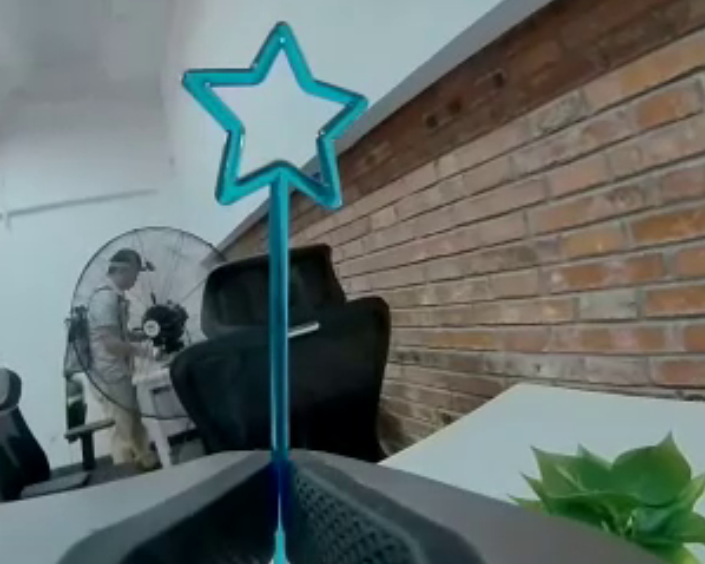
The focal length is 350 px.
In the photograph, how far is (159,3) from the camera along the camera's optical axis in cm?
185.0

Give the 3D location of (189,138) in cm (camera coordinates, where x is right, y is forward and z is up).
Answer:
(-109.9, 221.1, 101.8)

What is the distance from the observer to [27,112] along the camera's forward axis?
6.790 ft

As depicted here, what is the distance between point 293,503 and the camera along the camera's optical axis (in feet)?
0.317

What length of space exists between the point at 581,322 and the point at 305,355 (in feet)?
1.816

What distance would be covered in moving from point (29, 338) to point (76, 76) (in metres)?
2.214

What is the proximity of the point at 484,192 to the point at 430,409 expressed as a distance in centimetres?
63.2

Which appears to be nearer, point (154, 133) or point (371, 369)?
point (371, 369)

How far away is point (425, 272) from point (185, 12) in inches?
86.78

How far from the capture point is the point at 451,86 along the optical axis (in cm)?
75.3

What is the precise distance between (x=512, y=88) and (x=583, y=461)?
663 mm

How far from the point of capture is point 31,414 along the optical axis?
1.934 m

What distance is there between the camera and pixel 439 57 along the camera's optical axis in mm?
634

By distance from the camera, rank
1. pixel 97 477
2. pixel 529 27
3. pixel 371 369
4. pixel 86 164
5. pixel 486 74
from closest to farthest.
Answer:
1. pixel 529 27
2. pixel 486 74
3. pixel 371 369
4. pixel 97 477
5. pixel 86 164

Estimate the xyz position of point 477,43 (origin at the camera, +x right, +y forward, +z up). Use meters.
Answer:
(0.247, 0.600, 0.439)

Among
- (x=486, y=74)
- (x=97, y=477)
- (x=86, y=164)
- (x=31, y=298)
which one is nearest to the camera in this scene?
(x=486, y=74)

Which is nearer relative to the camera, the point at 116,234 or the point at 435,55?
the point at 435,55

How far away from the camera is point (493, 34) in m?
0.577

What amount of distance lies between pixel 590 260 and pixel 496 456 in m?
0.377

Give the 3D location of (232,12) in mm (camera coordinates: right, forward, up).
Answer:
(-462, 1249, 1150)

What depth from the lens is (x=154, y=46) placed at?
2264 millimetres

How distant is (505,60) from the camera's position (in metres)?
0.638

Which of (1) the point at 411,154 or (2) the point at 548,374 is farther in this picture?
(1) the point at 411,154
